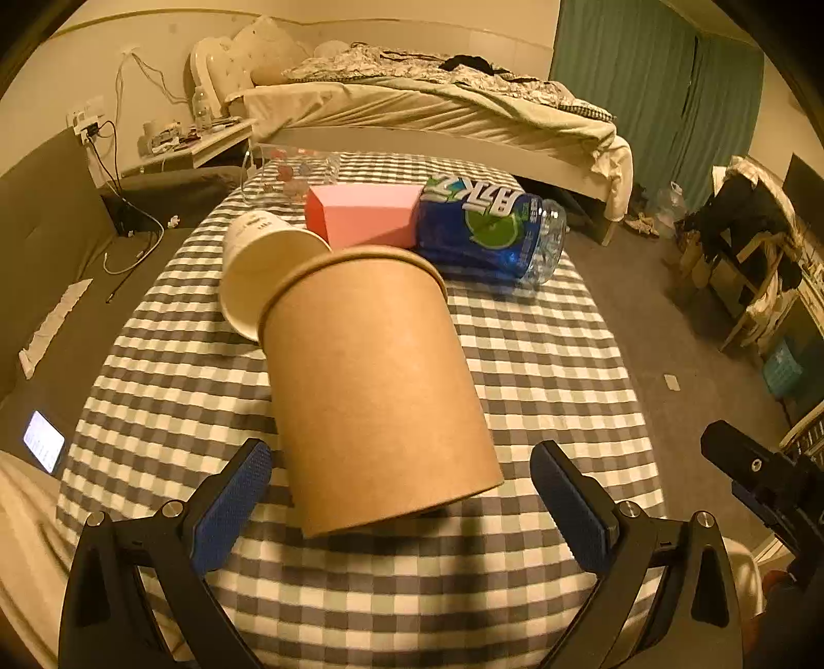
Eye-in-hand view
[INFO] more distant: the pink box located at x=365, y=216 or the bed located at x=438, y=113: bed
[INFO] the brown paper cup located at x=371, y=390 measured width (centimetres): 7.0
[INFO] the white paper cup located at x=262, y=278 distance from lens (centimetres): 15.9
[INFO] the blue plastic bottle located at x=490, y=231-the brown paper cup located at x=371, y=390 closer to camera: brown paper cup
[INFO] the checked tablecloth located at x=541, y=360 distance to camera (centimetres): 19.5
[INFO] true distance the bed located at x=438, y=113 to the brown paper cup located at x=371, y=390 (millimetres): 1392
